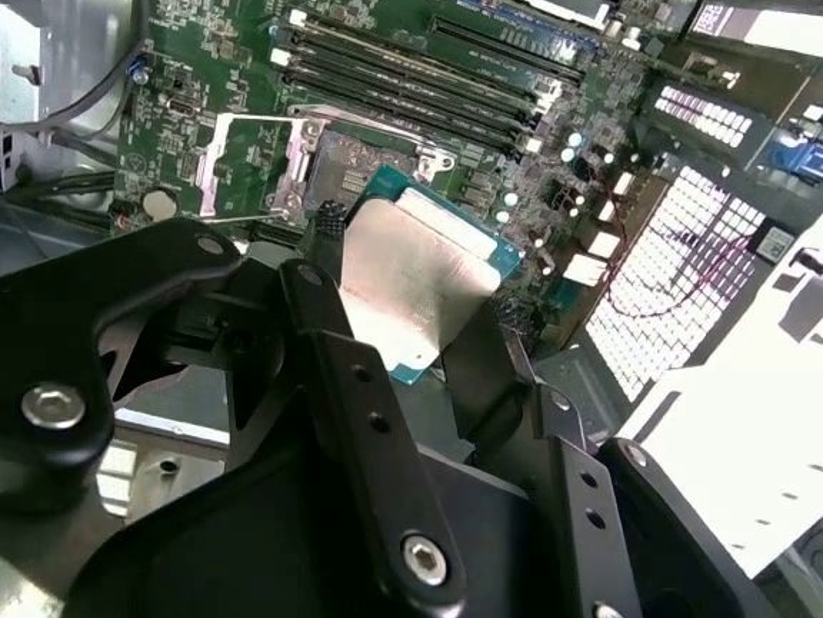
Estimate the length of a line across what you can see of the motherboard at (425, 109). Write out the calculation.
Physical span ~ 28.1 cm
Edges: (151, 29), (624, 167)
Span in pixels = sqrt((624 - 151)**2 + (167 - 29)**2) = 493 px
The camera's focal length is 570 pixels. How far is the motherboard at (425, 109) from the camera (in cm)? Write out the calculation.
Distance = focal length * physical span / span in pixels = 570 * 28.1 / 493 = 32.5 cm
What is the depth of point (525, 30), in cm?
30.4
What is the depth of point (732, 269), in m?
0.247
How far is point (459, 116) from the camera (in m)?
0.326
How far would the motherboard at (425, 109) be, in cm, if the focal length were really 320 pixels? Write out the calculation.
Distance = focal length * physical span / span in pixels = 320 * 28.1 / 493 = 18.2 cm
